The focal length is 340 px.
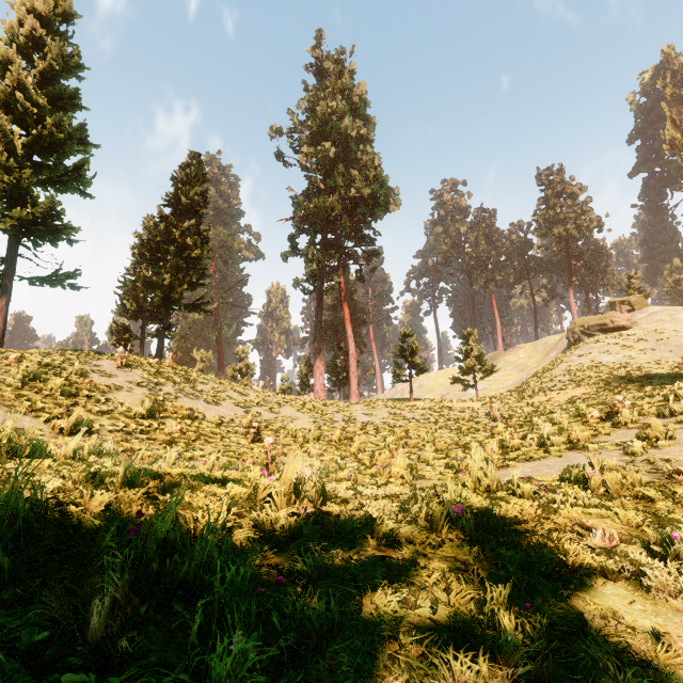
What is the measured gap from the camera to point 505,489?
189 inches

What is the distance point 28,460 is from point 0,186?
14752 millimetres

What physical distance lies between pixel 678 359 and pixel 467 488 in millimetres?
26317

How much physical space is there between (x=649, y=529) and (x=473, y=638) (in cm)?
303

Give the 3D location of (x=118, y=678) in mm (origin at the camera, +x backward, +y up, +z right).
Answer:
(-1211, -1194, -789)

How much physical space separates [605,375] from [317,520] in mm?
26684

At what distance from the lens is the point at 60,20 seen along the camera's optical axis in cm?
1554

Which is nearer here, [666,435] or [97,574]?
[97,574]

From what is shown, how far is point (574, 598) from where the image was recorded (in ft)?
7.64

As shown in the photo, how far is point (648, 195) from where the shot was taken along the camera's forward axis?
237 feet

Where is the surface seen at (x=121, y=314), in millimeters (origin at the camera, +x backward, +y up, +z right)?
(-28766, 2292, -18563)

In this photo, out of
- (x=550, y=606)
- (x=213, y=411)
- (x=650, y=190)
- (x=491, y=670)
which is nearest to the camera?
(x=491, y=670)

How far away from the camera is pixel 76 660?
1235 mm

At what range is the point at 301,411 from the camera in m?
16.7

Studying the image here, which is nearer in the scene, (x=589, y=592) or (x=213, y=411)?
(x=589, y=592)

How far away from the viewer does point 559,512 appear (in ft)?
12.5

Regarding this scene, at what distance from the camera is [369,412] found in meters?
18.7

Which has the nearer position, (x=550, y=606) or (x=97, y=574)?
(x=97, y=574)

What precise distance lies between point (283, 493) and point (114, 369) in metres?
13.1

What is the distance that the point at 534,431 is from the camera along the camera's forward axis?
35.7ft

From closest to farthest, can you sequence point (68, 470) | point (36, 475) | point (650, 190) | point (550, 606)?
1. point (550, 606)
2. point (36, 475)
3. point (68, 470)
4. point (650, 190)

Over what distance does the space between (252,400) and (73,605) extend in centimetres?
1530

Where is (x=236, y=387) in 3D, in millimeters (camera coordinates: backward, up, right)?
(-18625, -2532, -5733)
